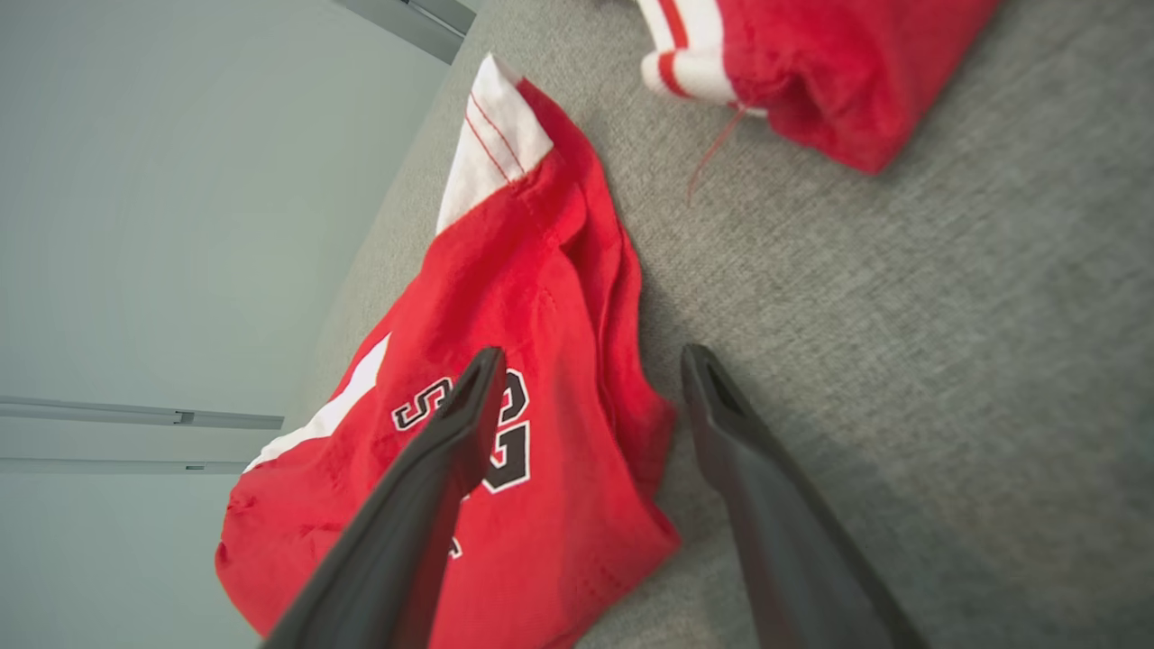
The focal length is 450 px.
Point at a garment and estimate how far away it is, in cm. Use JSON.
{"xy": [839, 66], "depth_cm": 7.1}
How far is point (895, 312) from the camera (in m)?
0.080
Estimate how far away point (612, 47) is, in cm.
14.5
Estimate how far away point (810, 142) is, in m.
0.085
